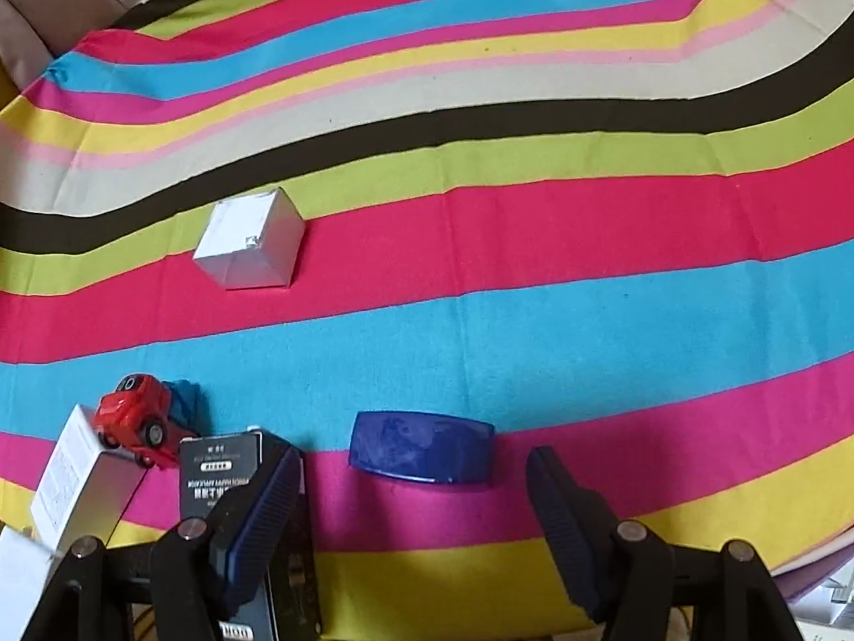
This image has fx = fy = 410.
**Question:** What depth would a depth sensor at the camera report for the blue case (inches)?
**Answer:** 5 inches

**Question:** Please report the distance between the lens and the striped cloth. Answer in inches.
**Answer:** 7 inches

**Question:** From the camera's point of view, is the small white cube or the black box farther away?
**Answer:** the small white cube

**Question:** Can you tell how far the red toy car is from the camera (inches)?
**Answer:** 5 inches

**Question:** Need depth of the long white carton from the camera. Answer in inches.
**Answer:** 5 inches

